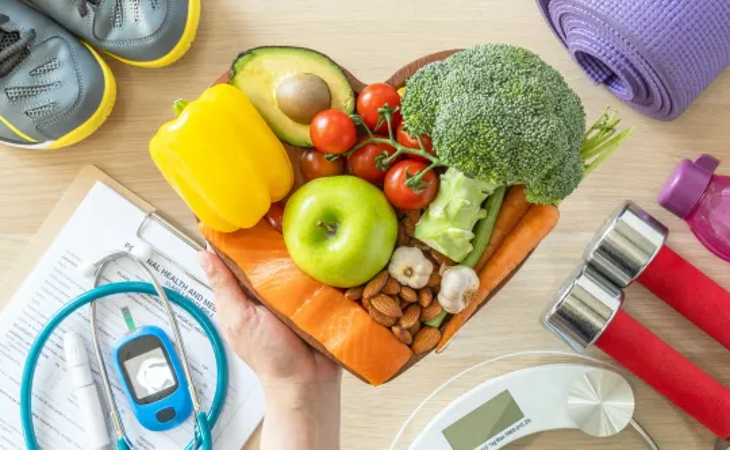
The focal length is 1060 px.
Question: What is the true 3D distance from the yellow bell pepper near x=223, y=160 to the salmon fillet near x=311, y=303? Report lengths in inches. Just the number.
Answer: 4.5

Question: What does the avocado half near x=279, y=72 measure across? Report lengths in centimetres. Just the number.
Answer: 6.2

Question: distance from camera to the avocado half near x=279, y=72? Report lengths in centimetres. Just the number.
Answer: 73.5

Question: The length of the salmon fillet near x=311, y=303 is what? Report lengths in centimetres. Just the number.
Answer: 16.9

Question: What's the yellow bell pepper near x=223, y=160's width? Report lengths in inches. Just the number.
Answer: 3.7

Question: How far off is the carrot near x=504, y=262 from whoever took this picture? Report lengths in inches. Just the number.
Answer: 28.6

